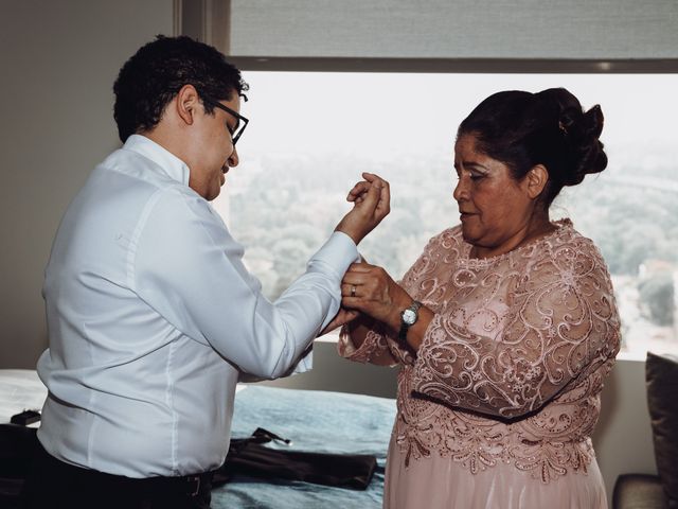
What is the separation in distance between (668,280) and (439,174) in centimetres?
119

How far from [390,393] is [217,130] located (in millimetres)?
2608

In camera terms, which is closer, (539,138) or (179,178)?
(179,178)

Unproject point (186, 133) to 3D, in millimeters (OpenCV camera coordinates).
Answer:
(-274, -219, 1419)

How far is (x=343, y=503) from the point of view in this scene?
2027 millimetres

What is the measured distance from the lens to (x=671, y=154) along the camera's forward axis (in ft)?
11.9

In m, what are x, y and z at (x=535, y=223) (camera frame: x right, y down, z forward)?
(0.43, -0.07, 1.73)

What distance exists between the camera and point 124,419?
1.30 meters

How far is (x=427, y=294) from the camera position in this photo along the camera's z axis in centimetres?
179

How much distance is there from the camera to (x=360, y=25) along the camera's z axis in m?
3.54

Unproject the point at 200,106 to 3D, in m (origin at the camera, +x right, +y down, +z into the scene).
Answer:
(-0.25, -0.27, 1.42)

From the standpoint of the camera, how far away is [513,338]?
1486 mm

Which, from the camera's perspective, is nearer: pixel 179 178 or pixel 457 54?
pixel 179 178

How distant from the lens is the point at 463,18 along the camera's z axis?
3467 mm

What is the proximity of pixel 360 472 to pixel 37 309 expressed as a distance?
243 cm

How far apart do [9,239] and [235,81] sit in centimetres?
297

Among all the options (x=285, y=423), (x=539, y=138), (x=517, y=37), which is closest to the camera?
(x=539, y=138)

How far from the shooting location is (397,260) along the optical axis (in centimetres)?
392

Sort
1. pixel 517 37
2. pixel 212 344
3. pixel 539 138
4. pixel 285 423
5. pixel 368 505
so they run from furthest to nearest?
1. pixel 517 37
2. pixel 285 423
3. pixel 368 505
4. pixel 539 138
5. pixel 212 344

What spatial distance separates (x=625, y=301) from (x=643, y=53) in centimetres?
114

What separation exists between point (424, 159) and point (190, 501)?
8.91 feet

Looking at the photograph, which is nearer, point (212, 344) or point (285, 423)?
point (212, 344)

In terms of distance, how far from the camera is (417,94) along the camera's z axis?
149 inches
